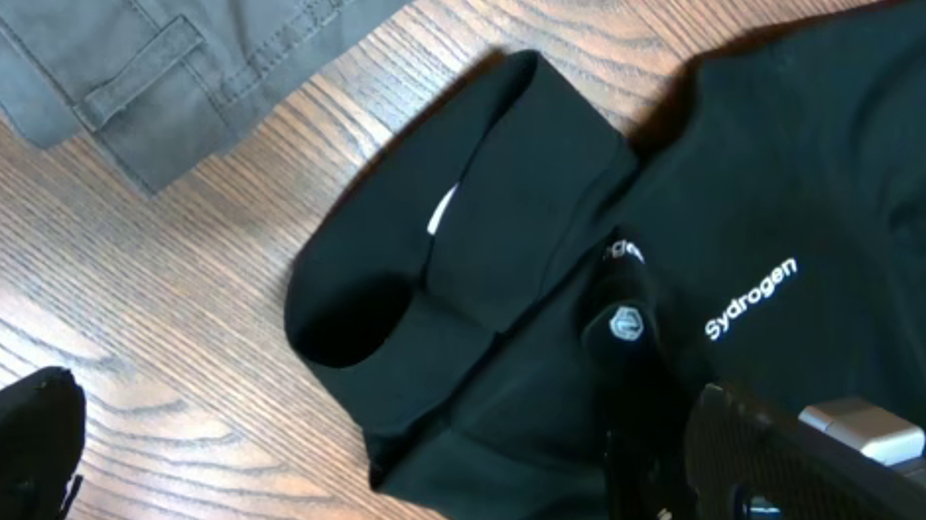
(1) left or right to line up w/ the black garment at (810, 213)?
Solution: right
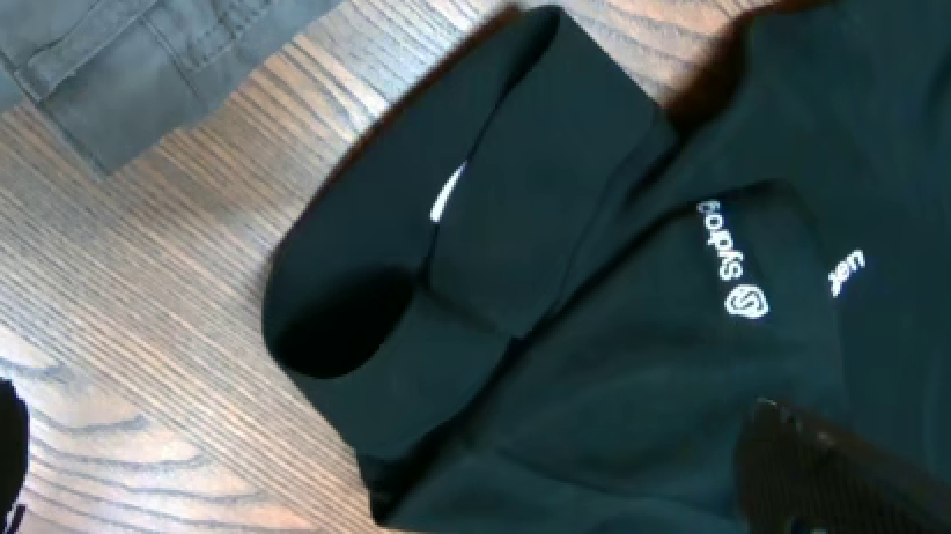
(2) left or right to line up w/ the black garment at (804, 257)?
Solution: right
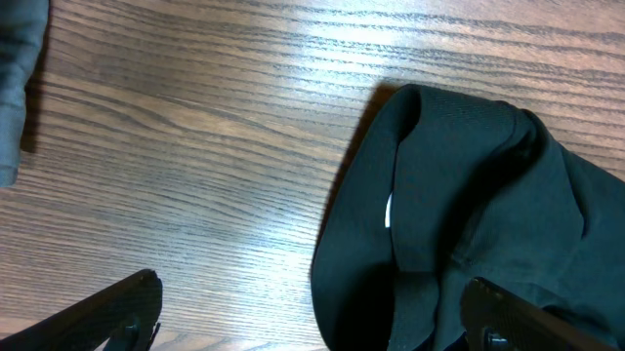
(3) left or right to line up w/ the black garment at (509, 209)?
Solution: right
